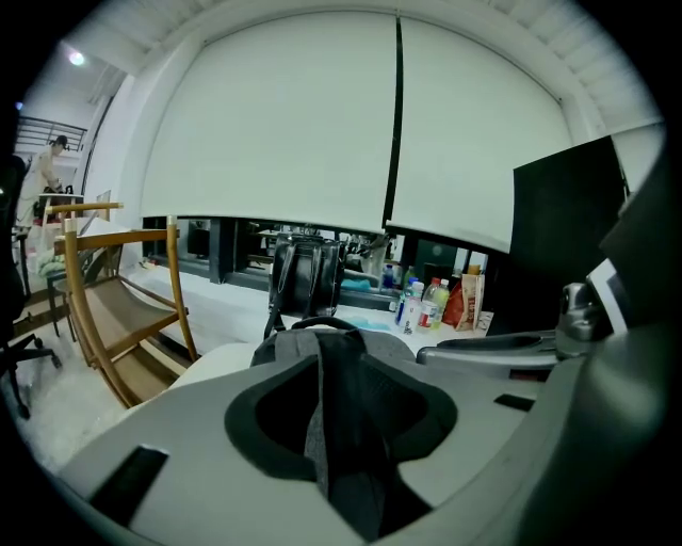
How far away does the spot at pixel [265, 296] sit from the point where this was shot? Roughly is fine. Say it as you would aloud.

twenty-eight inches

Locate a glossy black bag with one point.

[308, 276]

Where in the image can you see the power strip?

not in frame

